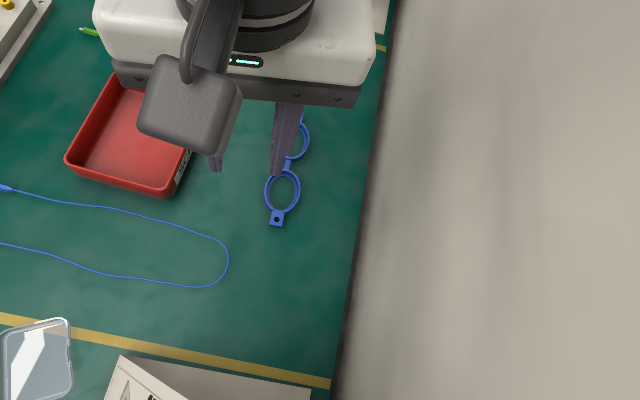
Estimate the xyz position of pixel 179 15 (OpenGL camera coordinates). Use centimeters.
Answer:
(-6.2, 8.2, -15.8)

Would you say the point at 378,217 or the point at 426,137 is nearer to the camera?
the point at 426,137

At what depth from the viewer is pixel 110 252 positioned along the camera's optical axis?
1.255ft

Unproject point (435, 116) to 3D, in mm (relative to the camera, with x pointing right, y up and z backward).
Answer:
(99, 72, -307)

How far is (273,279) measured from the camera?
0.404 metres

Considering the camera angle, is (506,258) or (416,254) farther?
(416,254)

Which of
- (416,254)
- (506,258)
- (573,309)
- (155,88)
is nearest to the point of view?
(155,88)

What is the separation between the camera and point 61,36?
1.501ft

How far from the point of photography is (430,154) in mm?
296

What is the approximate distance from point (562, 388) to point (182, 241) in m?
0.365

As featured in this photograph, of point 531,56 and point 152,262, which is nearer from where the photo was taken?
point 531,56

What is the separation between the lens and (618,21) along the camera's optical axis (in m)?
0.139

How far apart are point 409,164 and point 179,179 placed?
25.8cm

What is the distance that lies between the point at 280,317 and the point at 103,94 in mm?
321

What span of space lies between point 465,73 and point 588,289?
0.193 m

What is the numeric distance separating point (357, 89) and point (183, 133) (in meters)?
0.120

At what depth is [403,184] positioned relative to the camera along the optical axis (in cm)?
34.5

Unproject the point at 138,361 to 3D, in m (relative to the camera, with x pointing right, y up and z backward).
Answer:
(-0.178, -0.159, -0.351)

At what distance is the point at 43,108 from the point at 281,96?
378mm

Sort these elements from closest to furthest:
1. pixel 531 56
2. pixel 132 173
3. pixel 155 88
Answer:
1. pixel 155 88
2. pixel 531 56
3. pixel 132 173

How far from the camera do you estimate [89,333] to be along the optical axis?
1.161 feet

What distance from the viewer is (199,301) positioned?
382 millimetres

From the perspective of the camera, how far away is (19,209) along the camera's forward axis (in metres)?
0.380
